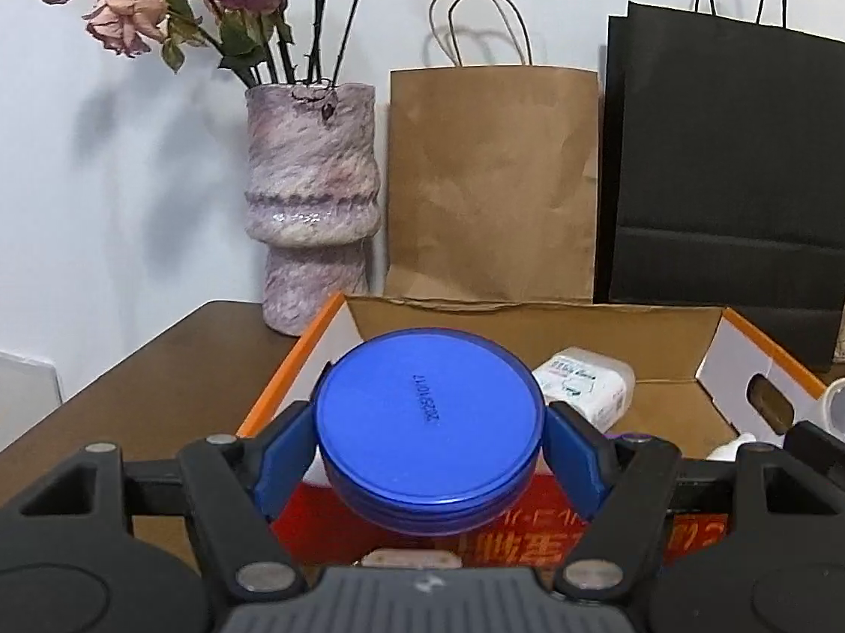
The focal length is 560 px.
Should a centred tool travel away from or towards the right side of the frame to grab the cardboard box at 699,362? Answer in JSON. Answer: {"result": "towards"}
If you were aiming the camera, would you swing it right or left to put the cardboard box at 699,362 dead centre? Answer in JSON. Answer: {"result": "right"}
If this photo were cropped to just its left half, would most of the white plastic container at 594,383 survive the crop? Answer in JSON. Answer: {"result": "no"}
